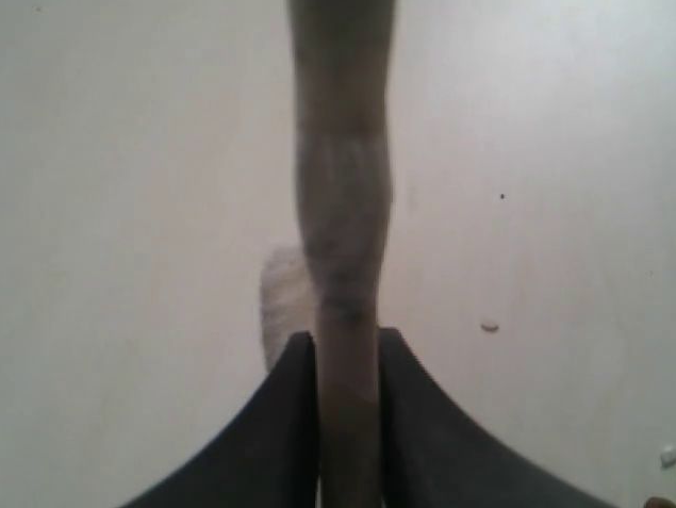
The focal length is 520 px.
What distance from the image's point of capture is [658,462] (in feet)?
0.454

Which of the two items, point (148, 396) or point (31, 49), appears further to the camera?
point (31, 49)

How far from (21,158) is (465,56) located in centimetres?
20.2

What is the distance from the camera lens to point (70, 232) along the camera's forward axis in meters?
0.214

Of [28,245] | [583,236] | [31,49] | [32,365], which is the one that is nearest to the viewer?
[583,236]

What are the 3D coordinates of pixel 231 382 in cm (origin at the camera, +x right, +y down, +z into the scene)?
(-3.4, 4.1, 17.1)

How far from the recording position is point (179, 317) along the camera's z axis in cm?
18.6

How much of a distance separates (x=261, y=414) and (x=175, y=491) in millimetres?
21

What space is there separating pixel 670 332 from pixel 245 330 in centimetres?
12.8

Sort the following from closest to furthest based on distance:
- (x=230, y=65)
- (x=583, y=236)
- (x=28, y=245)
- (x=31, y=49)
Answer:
(x=583, y=236), (x=28, y=245), (x=230, y=65), (x=31, y=49)

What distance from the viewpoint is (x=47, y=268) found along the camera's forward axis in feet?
0.681

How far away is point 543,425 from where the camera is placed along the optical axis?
14.8 centimetres

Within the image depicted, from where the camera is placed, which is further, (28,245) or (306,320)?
(28,245)

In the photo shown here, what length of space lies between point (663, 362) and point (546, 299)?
0.034 m

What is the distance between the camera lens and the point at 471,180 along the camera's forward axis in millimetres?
186

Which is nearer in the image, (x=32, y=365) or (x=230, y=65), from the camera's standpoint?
(x=32, y=365)

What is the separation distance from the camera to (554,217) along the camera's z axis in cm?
17.3

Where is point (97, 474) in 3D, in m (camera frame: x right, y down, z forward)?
(-0.074, 0.068, 0.167)

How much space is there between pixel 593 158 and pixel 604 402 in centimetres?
8.2

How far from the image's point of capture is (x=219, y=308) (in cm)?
18.4

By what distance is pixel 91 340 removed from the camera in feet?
0.620

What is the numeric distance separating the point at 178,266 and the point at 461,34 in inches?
5.88

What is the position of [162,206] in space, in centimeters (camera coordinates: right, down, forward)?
(-7.0, -1.9, 21.0)
